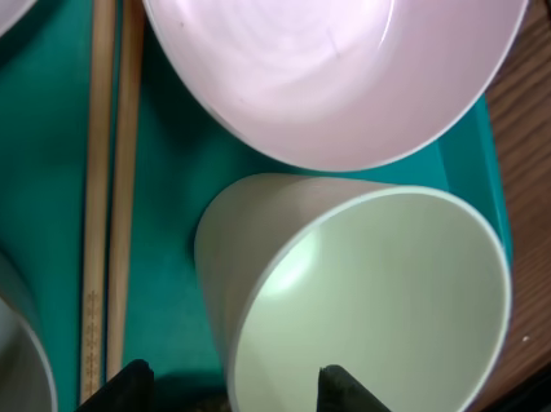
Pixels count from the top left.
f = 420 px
how much sideways and how much vertical for the gripper to target the teal tray located at 194,159
Tell me briefly. Approximately 2 cm to the left and 3 cm up.
Would a 4 cm advance of the TCP along its approach vector fall short of the teal tray located at 194,159? Yes
